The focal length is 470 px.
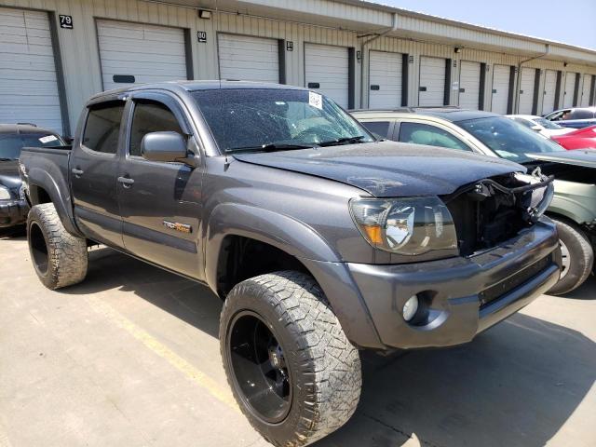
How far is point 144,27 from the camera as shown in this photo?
11883 millimetres

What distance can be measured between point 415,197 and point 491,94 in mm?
25158

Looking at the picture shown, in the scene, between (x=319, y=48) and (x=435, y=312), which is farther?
(x=319, y=48)

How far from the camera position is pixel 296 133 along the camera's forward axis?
10.7 ft

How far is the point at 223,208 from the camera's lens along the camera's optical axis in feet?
8.64

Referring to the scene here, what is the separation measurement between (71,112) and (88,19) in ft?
7.06

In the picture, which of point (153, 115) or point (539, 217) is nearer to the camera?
point (539, 217)

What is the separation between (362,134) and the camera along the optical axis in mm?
3693

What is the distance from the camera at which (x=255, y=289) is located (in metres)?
2.38

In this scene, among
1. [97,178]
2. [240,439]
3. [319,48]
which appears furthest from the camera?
[319,48]

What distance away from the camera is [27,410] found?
9.18ft

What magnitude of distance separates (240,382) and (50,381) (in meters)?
1.38

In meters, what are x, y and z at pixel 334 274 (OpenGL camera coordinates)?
(0.17, -0.23, -2.13)

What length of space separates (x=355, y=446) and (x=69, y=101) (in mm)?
10810

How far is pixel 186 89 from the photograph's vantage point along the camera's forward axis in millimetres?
3215

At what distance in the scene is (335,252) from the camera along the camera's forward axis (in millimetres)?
2135

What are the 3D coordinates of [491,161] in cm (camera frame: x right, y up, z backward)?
(116, 37, -286)

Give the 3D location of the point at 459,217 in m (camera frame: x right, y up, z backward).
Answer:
(0.83, 0.03, -2.43)

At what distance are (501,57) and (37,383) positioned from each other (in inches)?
1049

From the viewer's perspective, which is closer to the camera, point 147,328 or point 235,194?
point 235,194

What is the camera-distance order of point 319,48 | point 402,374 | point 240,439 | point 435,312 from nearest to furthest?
point 435,312
point 240,439
point 402,374
point 319,48

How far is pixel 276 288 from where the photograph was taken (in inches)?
91.3

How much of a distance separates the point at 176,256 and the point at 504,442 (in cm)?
219
